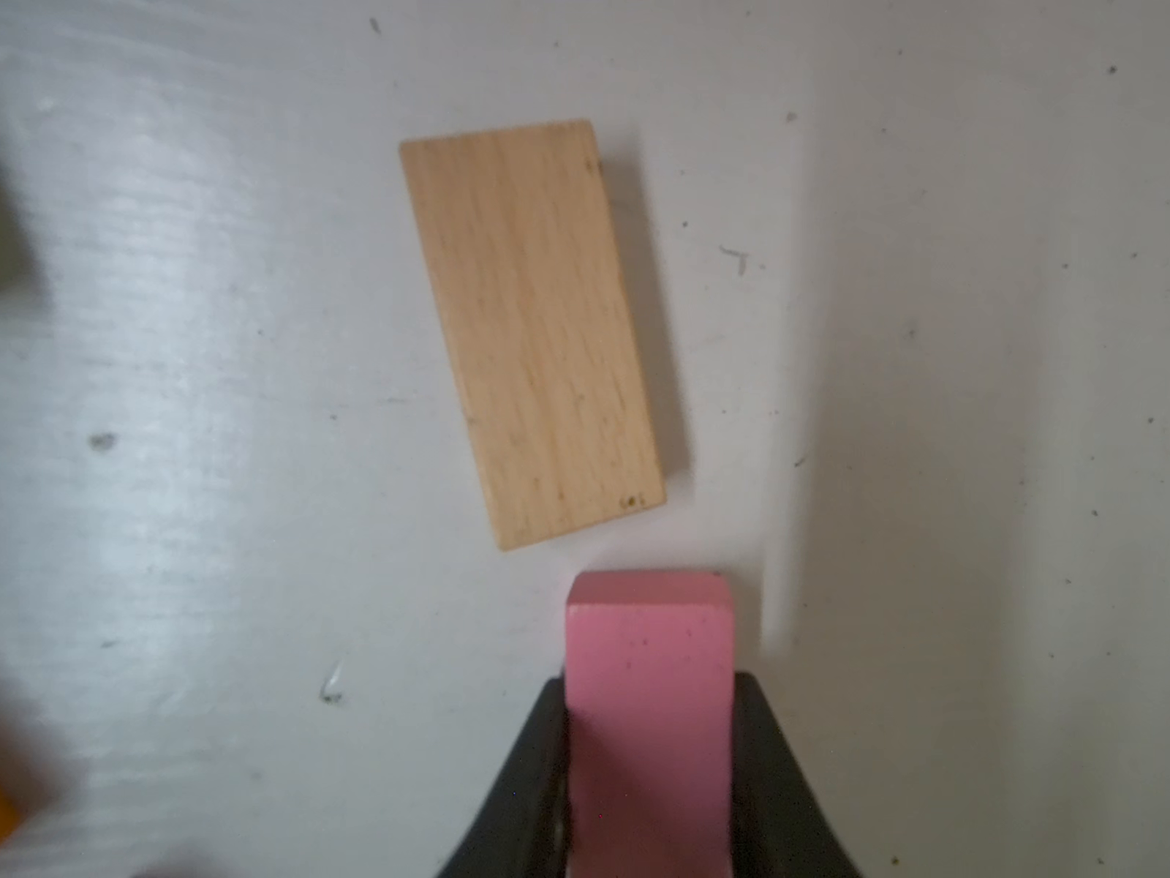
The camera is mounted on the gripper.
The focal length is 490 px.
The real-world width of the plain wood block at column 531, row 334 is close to 30 mm.
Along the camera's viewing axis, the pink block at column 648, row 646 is 83 mm out.
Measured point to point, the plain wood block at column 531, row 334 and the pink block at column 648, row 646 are 52 mm apart.
